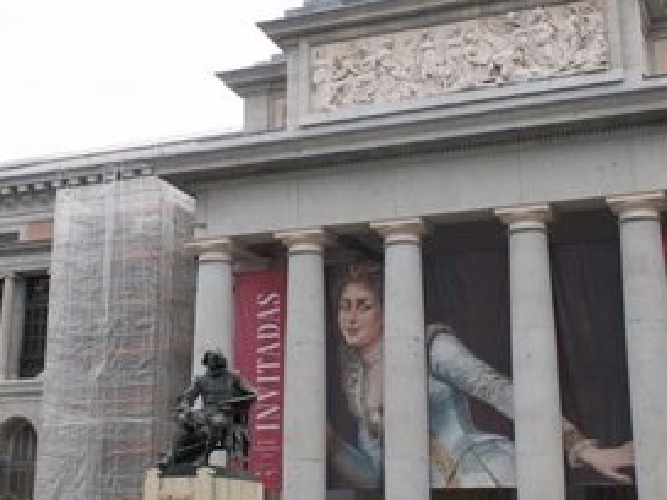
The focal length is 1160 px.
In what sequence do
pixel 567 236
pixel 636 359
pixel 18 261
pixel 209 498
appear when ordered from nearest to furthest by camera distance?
pixel 209 498 → pixel 636 359 → pixel 567 236 → pixel 18 261

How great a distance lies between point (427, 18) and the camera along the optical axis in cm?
3316

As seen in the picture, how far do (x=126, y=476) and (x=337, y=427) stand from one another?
8180mm

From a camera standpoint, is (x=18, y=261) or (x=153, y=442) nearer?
(x=153, y=442)

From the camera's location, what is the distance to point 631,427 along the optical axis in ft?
93.6

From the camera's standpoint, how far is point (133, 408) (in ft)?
119

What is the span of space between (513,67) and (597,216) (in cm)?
468

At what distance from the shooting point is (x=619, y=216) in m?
29.1

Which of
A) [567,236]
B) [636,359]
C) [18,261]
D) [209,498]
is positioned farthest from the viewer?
[18,261]

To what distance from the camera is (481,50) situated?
107 ft

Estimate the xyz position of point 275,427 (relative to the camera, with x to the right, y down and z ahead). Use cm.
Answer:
(-157, 477, 3166)

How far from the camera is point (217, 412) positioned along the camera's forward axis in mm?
17470

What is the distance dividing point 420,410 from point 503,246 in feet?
19.4

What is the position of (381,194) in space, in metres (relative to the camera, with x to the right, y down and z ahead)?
(1.29, -1.52, 31.41)

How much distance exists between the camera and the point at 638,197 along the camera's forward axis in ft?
94.1

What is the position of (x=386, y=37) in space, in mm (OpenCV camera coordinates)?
(1544, -6223, 33588)

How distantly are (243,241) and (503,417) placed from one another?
8.76 m

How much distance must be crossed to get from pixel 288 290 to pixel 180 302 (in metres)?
7.00

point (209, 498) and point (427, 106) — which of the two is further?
point (427, 106)

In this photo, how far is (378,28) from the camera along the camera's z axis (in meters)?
33.6

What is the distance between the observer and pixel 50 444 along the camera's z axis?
36.8m

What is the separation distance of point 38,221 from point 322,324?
21.4 m
